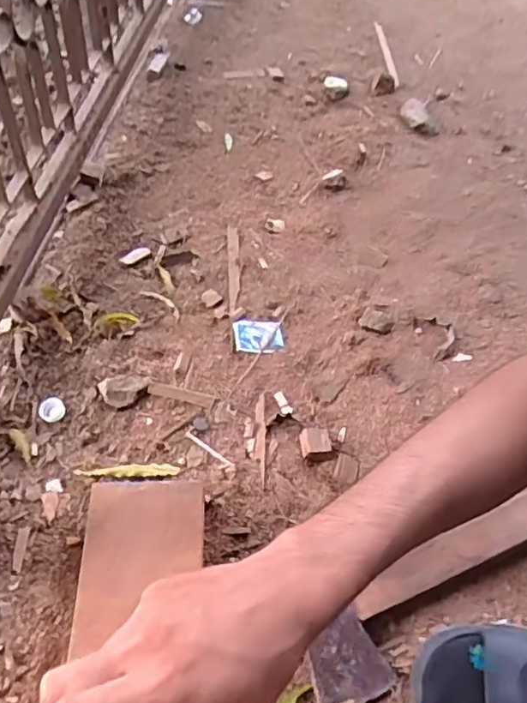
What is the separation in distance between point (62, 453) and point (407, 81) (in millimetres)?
1092

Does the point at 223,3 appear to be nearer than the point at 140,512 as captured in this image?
No

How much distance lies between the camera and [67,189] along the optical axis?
3.216 feet

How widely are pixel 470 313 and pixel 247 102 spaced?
657 mm

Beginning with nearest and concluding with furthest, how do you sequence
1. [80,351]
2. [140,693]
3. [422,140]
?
[140,693], [80,351], [422,140]

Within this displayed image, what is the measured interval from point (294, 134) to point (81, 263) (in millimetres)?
517

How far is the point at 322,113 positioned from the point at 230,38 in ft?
1.24

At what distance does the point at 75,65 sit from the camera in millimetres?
961

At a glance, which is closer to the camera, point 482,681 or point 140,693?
point 140,693

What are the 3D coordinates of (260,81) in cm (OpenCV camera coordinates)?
(-0.7, -57.1, 130.1)

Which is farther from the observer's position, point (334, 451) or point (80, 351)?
point (80, 351)

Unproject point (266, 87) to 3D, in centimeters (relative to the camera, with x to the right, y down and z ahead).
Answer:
(0.4, -54.4, 127.2)

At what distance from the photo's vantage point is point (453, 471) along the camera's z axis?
1.165 feet

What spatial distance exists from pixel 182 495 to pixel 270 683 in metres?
0.33

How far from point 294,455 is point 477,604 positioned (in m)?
0.25

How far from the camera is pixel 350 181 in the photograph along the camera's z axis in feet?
3.53

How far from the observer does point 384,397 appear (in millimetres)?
767

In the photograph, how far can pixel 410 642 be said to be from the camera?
57.7 centimetres

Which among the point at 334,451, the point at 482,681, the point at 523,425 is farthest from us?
the point at 334,451

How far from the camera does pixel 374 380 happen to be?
78.6 cm

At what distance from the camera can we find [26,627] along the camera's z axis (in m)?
0.55

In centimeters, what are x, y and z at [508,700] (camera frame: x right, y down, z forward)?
(21.6, 30.8, 50.4)

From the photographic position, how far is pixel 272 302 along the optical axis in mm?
864
